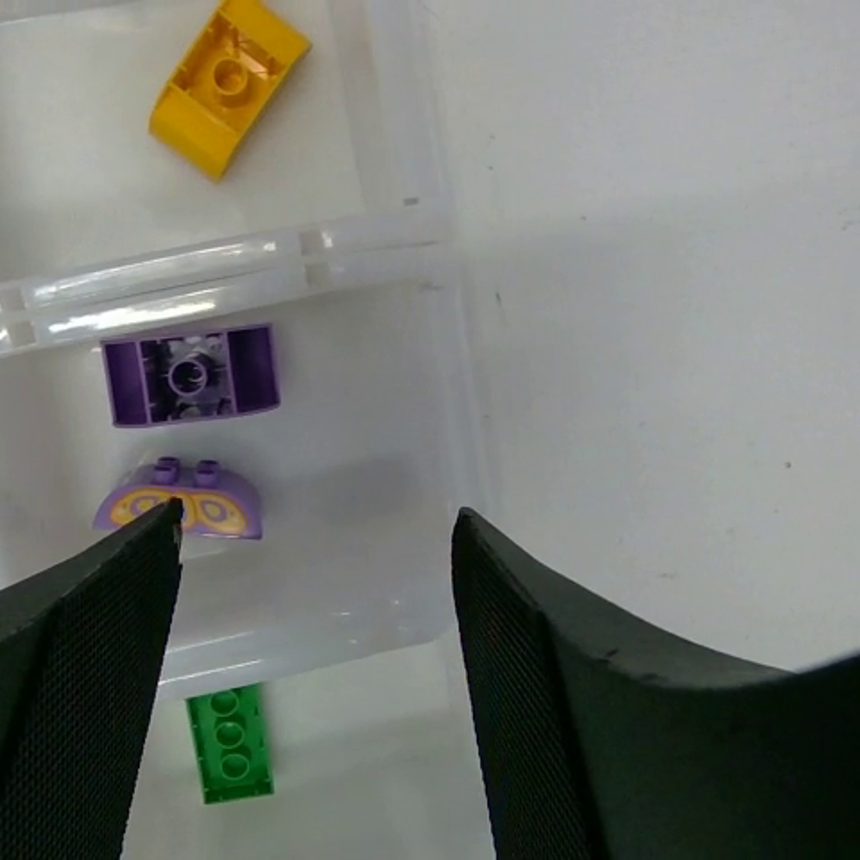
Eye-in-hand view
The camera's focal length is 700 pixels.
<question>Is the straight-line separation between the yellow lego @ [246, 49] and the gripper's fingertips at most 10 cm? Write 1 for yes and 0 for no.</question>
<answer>0</answer>
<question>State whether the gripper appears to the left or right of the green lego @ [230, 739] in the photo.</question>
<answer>right</answer>
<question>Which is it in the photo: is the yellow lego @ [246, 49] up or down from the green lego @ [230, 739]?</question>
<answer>up</answer>
